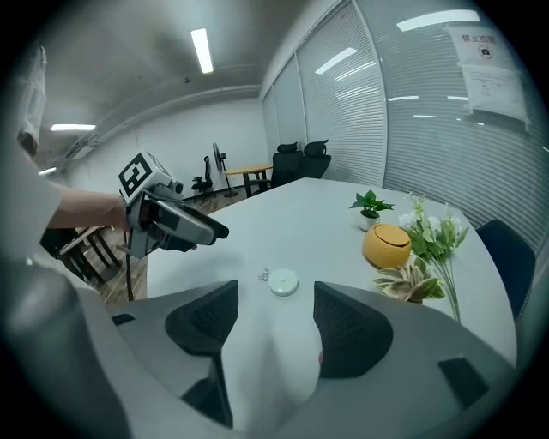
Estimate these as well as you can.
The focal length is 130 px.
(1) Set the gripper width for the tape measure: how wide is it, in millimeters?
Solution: ~49 millimeters
